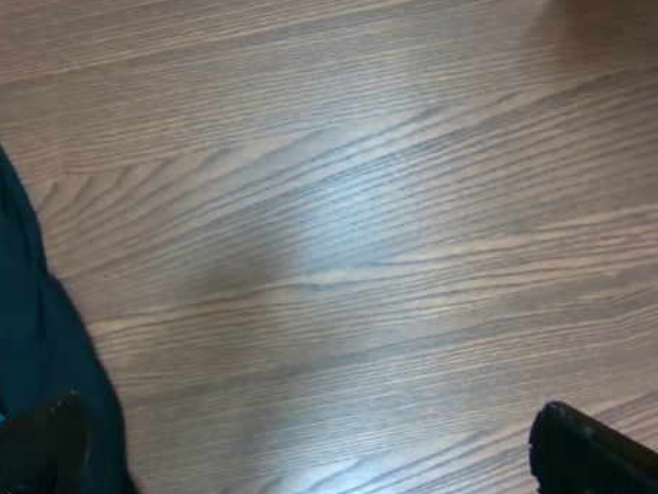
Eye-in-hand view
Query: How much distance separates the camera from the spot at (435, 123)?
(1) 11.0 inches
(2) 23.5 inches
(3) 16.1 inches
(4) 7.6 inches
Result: (3)
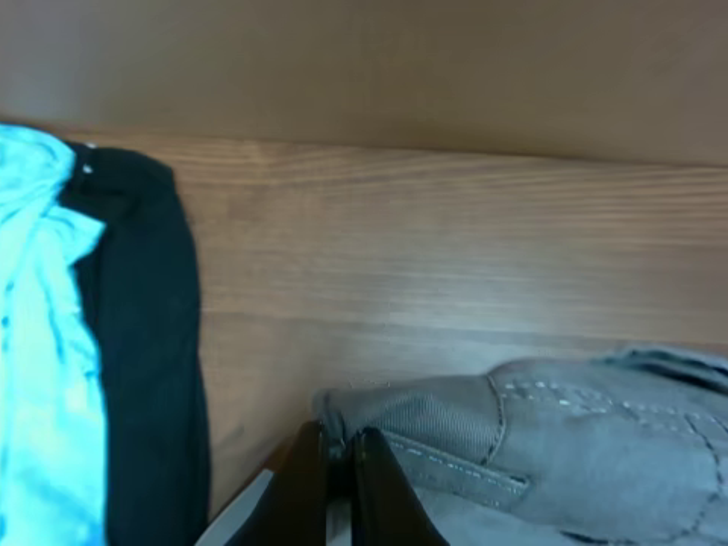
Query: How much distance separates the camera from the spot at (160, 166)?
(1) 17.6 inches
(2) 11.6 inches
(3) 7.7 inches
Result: (1)
